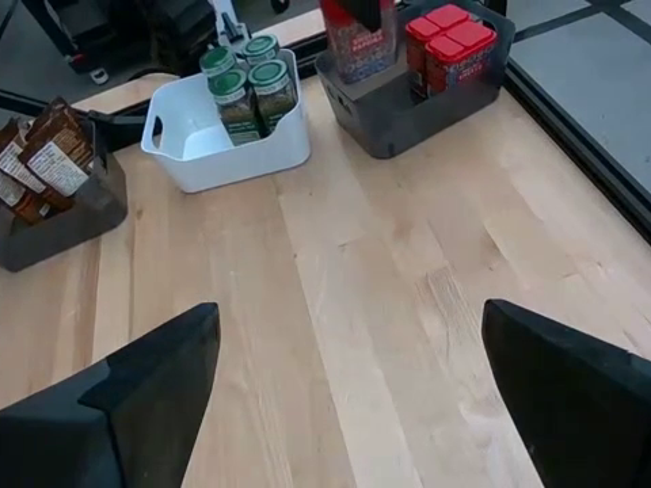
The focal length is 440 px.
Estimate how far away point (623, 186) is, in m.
0.40
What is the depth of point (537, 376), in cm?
8.2
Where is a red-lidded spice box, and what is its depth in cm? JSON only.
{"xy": [457, 52], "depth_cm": 45.8}
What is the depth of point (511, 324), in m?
0.09
